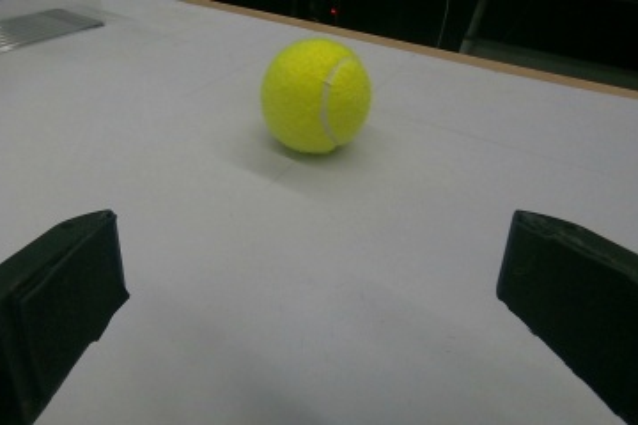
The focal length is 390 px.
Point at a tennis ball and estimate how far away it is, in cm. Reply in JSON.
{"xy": [316, 92], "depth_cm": 20.3}
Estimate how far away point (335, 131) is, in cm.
21.6
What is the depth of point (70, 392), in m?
0.130
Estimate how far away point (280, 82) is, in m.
0.209
